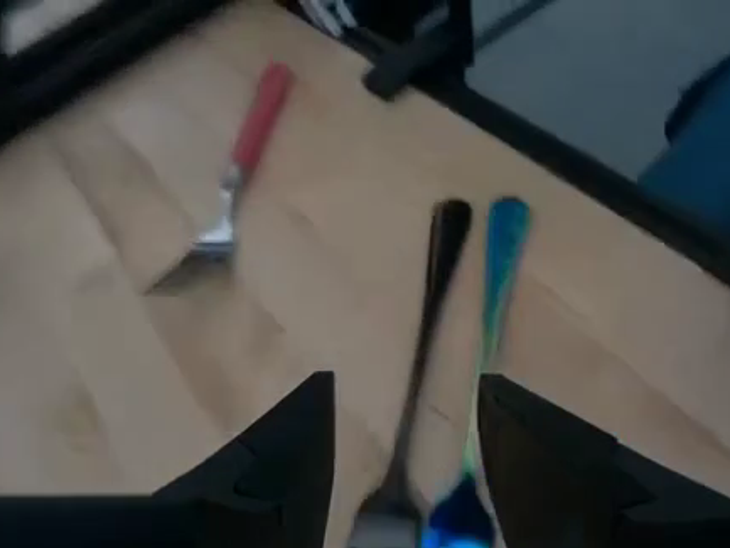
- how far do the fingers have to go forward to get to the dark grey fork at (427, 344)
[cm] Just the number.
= 12.0
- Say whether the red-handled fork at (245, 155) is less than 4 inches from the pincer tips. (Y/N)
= N
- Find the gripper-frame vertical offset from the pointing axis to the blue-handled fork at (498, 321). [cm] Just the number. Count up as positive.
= -3.0
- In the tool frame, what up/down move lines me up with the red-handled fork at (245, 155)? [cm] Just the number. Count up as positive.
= 3.1
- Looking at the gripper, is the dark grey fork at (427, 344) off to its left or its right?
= right
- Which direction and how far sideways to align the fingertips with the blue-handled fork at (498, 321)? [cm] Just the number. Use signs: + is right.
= 4.4
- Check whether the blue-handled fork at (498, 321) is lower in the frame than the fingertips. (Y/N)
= N
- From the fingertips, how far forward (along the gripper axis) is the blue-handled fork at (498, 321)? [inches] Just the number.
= 4.8
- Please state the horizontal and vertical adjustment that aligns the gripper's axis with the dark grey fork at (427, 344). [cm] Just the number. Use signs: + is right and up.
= 1.4, -4.0
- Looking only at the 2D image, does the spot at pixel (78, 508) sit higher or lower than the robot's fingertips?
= lower
